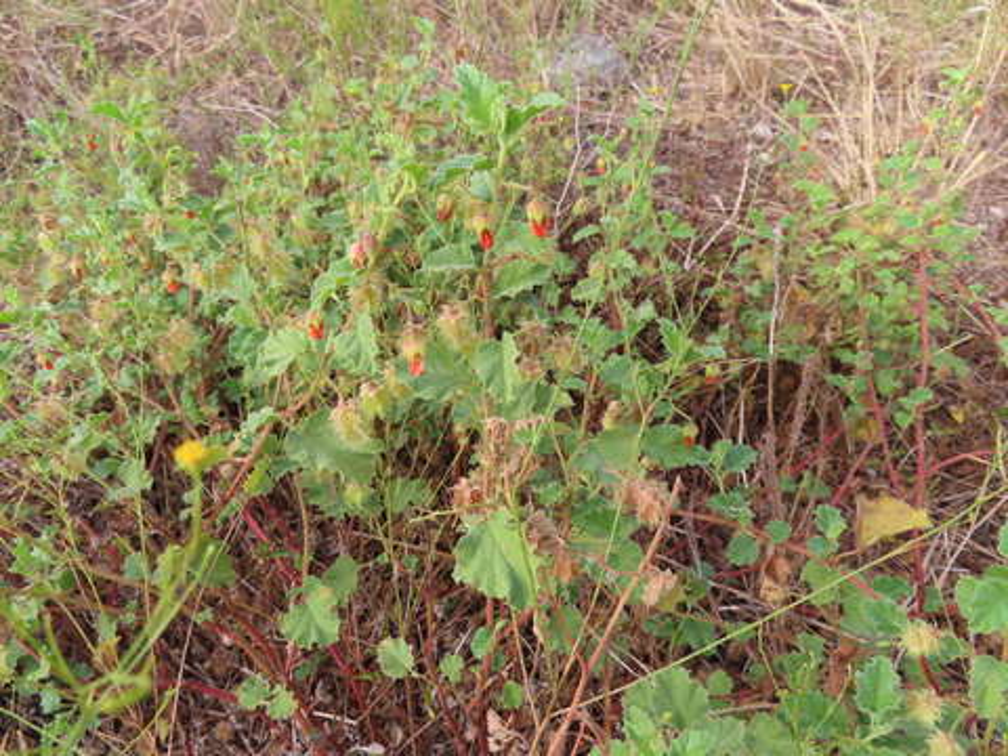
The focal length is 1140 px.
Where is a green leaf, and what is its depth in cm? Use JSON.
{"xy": [498, 561], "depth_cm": 61.1}
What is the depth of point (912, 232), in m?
0.88
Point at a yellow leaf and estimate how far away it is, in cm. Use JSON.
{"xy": [885, 519], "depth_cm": 77.6}
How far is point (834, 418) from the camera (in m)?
0.90
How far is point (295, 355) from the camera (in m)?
0.66
